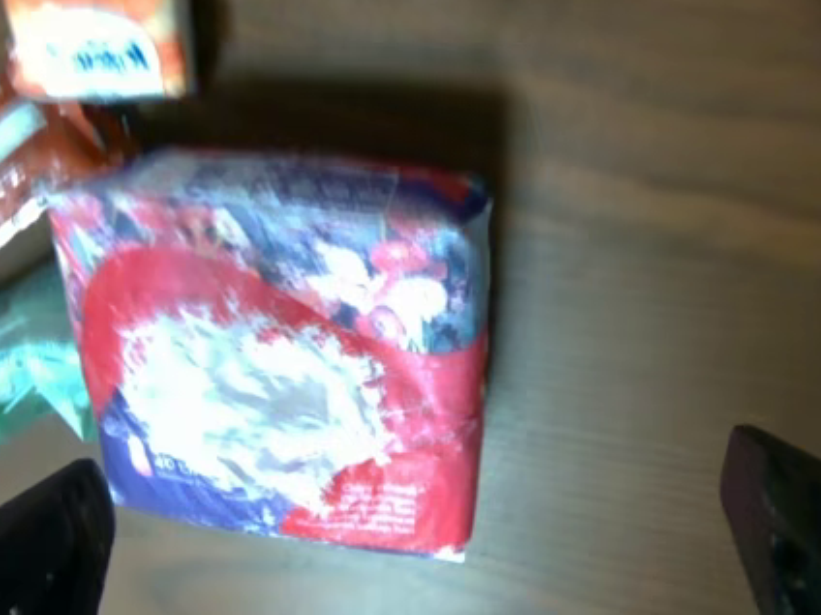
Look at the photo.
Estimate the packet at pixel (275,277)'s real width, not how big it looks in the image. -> approximately 12.2 cm
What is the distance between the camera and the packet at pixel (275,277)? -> approximately 17.3 cm
